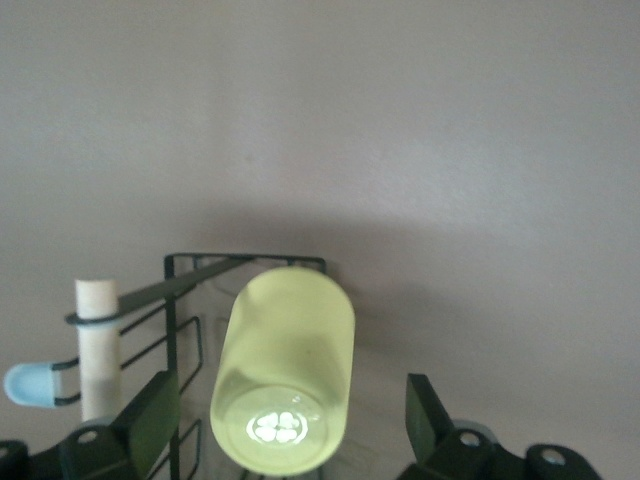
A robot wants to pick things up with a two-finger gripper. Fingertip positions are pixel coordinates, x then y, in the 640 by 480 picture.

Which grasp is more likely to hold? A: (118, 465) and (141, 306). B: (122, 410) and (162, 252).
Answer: B

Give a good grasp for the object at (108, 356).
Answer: [[120, 412], [142, 242]]

